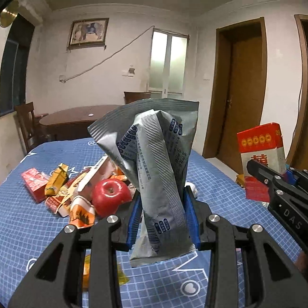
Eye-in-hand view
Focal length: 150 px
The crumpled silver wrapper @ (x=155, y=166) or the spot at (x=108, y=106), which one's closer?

The crumpled silver wrapper @ (x=155, y=166).

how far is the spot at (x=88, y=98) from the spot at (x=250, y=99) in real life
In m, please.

2.30 meters.

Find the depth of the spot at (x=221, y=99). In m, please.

1.95 meters.

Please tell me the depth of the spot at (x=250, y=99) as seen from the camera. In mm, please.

1540 millimeters.

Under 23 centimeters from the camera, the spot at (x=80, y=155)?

No.

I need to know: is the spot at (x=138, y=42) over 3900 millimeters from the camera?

No.

